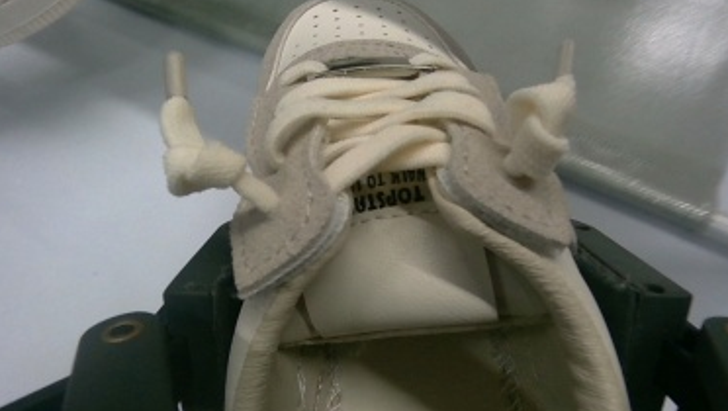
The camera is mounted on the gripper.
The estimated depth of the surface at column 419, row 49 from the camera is 3.3 in.
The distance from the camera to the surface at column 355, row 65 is 3.1 in.
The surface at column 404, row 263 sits 2.6 in from the camera.
